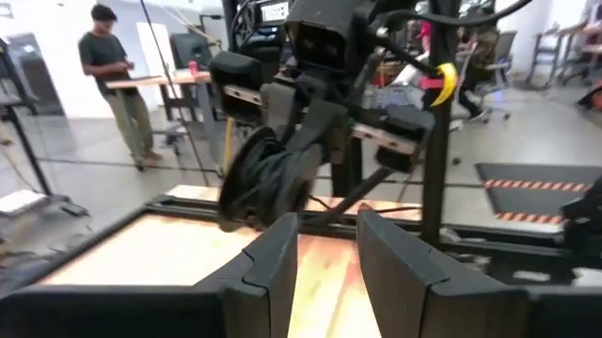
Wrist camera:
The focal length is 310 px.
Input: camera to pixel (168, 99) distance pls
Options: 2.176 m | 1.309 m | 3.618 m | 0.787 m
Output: 3.618 m
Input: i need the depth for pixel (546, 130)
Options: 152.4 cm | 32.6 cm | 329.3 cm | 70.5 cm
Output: 329.3 cm
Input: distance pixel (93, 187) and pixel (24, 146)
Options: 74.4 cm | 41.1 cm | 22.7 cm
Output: 74.4 cm
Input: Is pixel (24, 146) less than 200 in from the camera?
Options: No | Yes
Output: Yes
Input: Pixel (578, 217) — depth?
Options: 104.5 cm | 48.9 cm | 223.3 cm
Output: 48.9 cm
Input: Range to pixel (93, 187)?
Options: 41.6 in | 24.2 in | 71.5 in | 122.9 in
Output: 122.9 in
